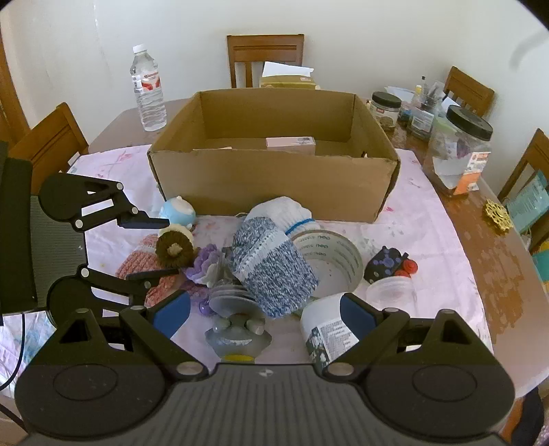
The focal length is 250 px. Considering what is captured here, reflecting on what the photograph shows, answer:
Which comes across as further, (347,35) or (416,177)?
(347,35)

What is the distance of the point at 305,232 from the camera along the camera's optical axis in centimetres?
26.2

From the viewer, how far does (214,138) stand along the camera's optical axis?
1.570 feet

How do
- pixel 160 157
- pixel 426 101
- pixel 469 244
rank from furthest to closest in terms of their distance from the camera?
pixel 426 101
pixel 469 244
pixel 160 157

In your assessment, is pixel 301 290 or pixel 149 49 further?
pixel 149 49

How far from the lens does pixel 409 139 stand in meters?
0.50

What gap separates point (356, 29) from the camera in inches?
36.57

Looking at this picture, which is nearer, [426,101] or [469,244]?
[469,244]

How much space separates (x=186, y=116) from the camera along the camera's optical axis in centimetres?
36.1

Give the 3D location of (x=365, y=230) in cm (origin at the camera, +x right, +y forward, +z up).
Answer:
(13.2, 32.1, 0.7)

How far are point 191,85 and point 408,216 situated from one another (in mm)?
1354

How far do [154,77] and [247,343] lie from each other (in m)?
0.57

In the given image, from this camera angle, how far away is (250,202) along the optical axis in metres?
0.32

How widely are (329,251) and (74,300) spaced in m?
0.25

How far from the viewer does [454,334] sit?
2.54 inches

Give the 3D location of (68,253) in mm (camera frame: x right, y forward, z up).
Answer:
(-148, 150, -13)

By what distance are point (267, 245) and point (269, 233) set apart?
0.01 m

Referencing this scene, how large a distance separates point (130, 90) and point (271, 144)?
136.5cm

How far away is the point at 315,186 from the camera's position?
287 mm

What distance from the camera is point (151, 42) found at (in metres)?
0.99

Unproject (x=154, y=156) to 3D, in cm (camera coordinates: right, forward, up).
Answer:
(-13.1, 27.2, 9.3)

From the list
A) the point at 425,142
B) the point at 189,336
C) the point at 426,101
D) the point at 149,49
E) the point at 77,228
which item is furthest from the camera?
the point at 149,49

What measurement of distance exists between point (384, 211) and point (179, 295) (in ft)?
1.04
